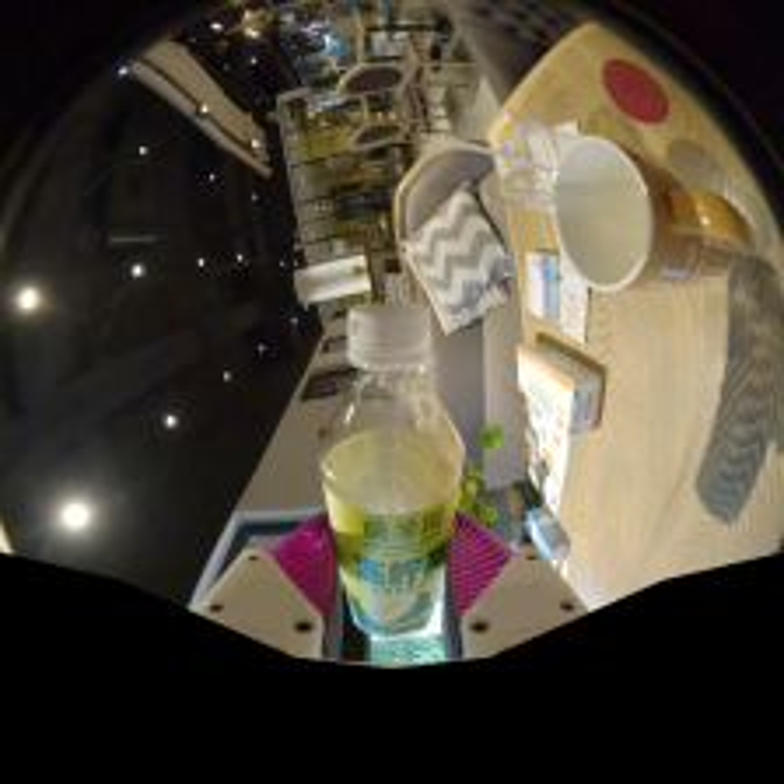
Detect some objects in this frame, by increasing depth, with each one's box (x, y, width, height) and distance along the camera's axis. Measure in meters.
1. small cardboard box: [518, 343, 84, 95]; 0.319 m
2. small cardboard box: [560, 256, 32, 87]; 0.321 m
3. small cardboard box: [525, 252, 35, 70]; 0.360 m
4. small cardboard box: [525, 508, 45, 52]; 0.442 m
5. green potted plant: [458, 424, 46, 101]; 0.557 m
6. chevron pillow: [402, 182, 112, 150]; 1.046 m
7. gray armchair: [392, 147, 133, 343]; 1.476 m
8. white lampshade: [294, 256, 77, 52]; 4.919 m

